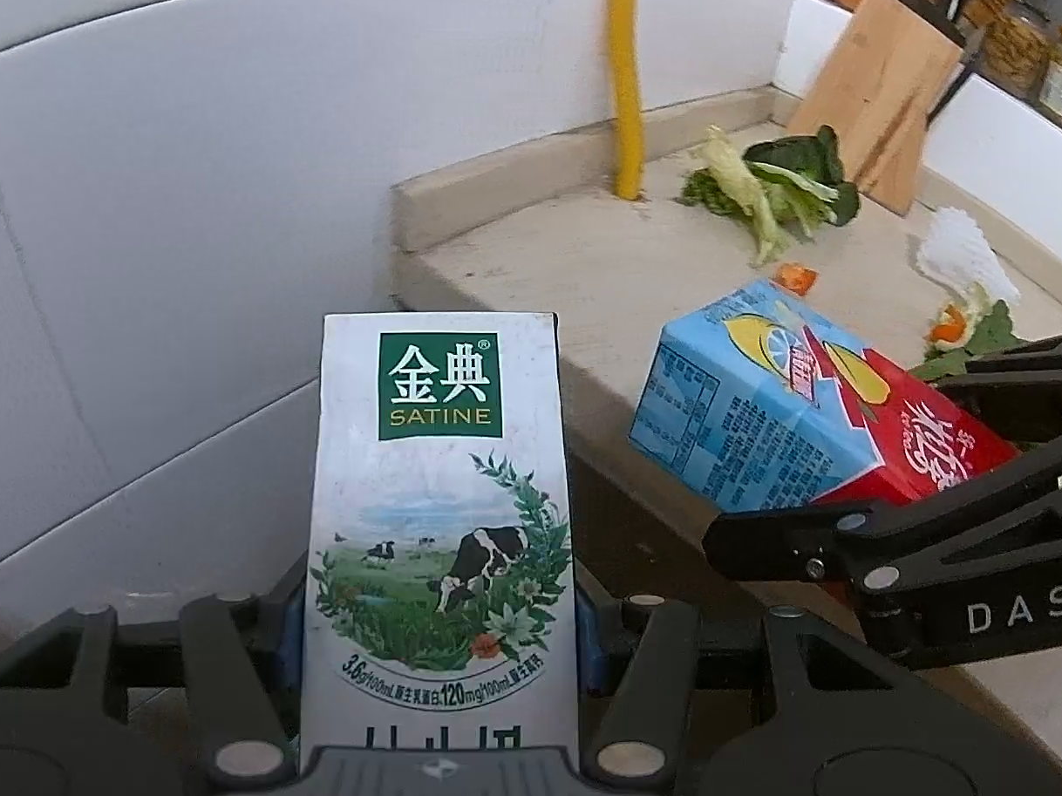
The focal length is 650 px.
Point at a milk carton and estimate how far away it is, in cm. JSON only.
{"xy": [439, 507], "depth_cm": 12.9}
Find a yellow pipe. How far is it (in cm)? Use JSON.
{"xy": [629, 27], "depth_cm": 37.3}
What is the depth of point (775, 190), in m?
0.419
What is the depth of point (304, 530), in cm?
50.1
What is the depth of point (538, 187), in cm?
42.0
